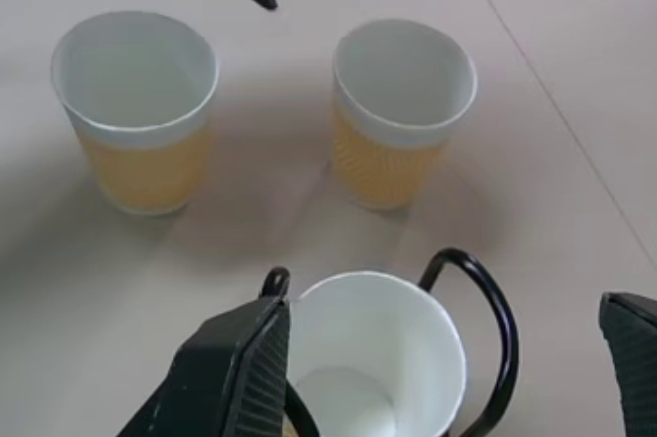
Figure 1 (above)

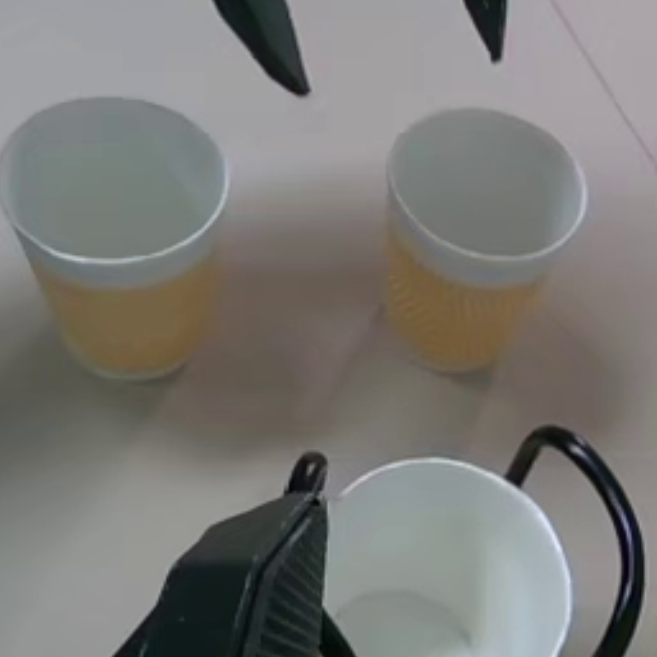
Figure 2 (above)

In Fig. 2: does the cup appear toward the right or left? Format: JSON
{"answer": "left"}

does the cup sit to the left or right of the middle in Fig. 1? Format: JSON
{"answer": "left"}

